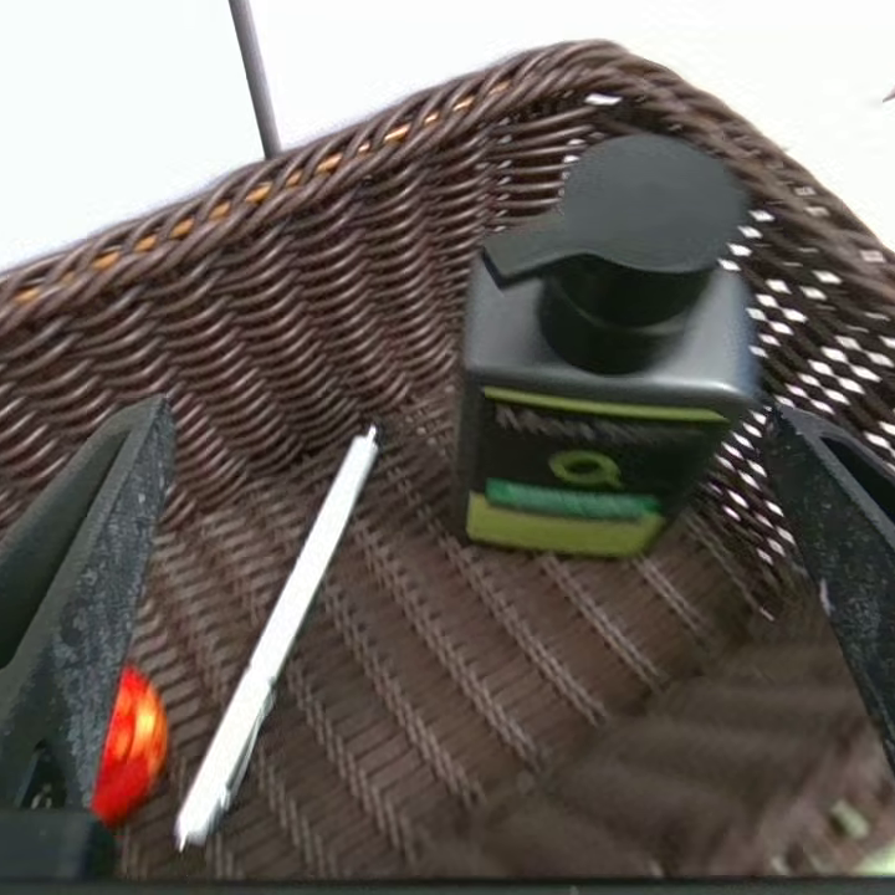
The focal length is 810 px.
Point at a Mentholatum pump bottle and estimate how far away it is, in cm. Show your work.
Location: (612, 371)
Edge pixels: (465, 337), (750, 352)
Span in the image = sqrt((750 - 465)^2 + (352 - 337)^2) = 285 px
Real span ≈ 5.8 cm
Depth = focal length * real span / span in the image = 810 * 5.8 / 285 = 16.5 cm
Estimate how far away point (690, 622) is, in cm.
24.8
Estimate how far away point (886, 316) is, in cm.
18.8
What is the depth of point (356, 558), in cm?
26.2
